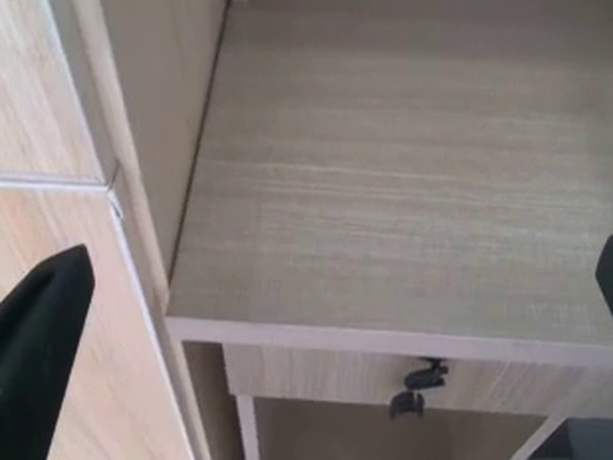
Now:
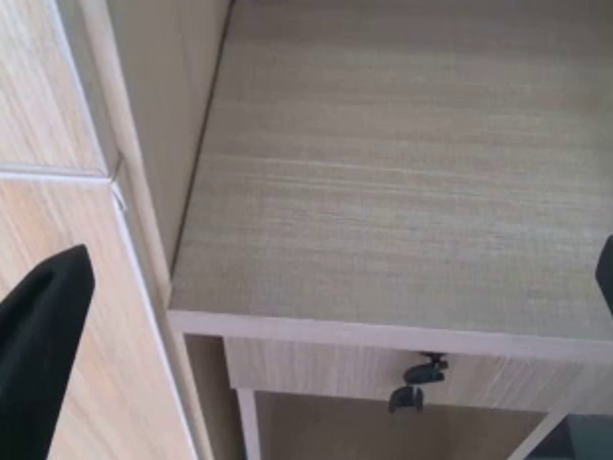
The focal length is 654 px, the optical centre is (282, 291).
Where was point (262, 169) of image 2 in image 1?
[261, 174]
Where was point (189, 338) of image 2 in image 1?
[187, 345]
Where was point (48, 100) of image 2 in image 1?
[44, 108]
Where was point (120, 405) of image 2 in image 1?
[118, 412]
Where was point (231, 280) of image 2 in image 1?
[229, 287]
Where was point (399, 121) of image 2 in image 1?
[398, 125]
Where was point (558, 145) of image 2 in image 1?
[558, 148]
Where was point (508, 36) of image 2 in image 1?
[507, 39]
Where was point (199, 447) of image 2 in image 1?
[198, 453]
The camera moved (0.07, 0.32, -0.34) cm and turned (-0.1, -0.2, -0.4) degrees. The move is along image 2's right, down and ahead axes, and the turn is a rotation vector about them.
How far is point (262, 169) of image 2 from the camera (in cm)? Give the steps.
Same point in image 1: (261, 174)
Lens distortion: small
Without the rotation = (261, 174) rotated by (0.1, 0.2, 0.4) degrees = (264, 173)
Disparity in y = 173 - 169 = 4 px, too small to triangulate
Estimated depth ≈ 45.3 cm
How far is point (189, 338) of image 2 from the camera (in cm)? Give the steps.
Same point in image 1: (187, 345)
Lens distortion: small
Without the rotation = (187, 345) rotated by (0.1, 0.2, 0.4) degrees = (189, 343)
Disparity in y = 343 - 338 = 5 px, too small to triangulate
Estimated depth ≈ 45.3 cm
